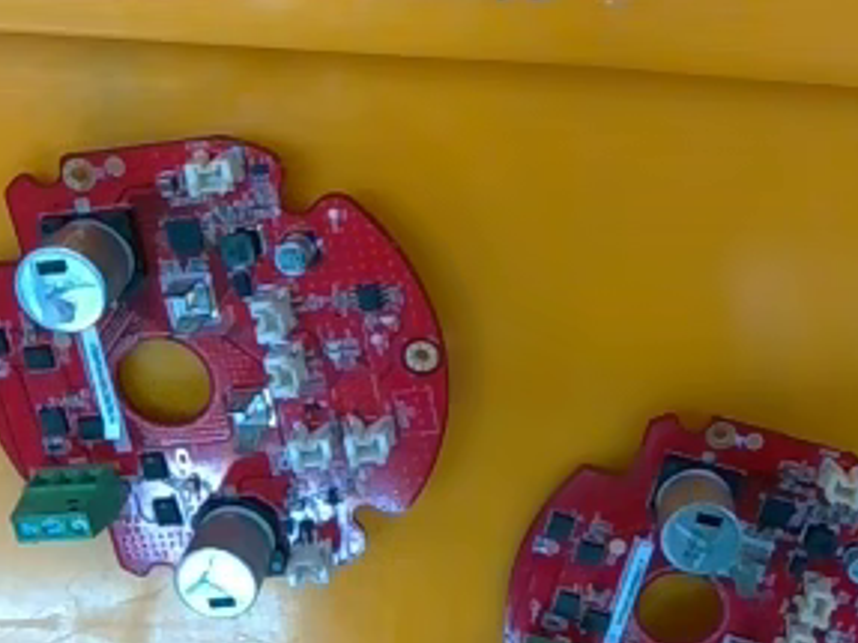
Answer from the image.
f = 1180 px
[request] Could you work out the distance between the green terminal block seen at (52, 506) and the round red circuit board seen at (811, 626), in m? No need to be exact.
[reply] 0.16 m
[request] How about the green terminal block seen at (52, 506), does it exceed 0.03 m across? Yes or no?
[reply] no
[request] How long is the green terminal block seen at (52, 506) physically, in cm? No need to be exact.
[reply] 2 cm
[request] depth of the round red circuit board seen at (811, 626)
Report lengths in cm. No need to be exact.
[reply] 25 cm
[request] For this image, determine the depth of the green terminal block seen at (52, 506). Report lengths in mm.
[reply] 221 mm
